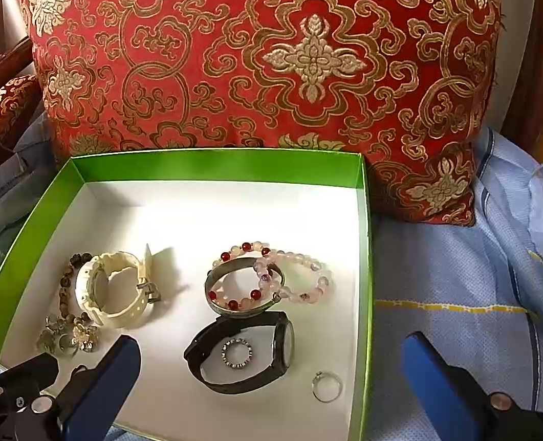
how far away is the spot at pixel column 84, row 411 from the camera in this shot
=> approximately 6.1 centimetres
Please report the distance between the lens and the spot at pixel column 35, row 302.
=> approximately 22.0 centimetres
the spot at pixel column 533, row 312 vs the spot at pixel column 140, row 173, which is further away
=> the spot at pixel column 140, row 173
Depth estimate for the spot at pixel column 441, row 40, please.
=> approximately 15.4 centimetres
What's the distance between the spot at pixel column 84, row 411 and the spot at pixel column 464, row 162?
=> approximately 28.2 centimetres
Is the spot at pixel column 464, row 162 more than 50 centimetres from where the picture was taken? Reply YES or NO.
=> NO
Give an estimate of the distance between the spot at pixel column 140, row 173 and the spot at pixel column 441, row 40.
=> approximately 26.3 centimetres
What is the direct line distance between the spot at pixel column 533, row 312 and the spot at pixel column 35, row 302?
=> approximately 43.0 centimetres
